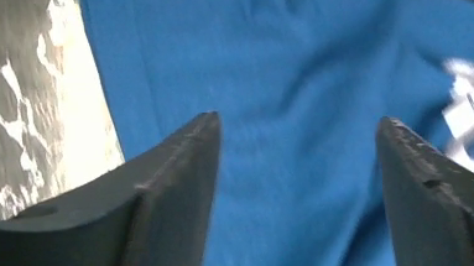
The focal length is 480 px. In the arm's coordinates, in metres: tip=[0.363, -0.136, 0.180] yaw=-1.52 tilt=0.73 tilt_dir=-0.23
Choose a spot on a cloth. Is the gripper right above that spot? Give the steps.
Cloth: at (213, 14)
Where the gripper would land: (239, 54)
Offset right in the picture ≈ -0.016 m
Offset up in the picture ≈ 0.026 m
Picture right, in the arm's axes = (cos(yaw), sin(yaw)) = (cos(-1.52), sin(-1.52)) = (0.051, -0.999)
Picture up, in the arm's axes = (-sin(yaw), cos(yaw)) = (0.999, 0.051)
Move = offset right × picture right + offset up × picture up = -0.016 × (0.051, -0.999) + 0.026 × (0.999, 0.051) = (0.025, 0.017) m
New position = tip + move = (0.363, -0.136) + (0.025, 0.017) = (0.388, -0.119) m
Distance to move = √(0.025² + 0.017²) = 0.030 m
Lined up (within 0.02 m)? 0.030 ≥ 0.02, so no
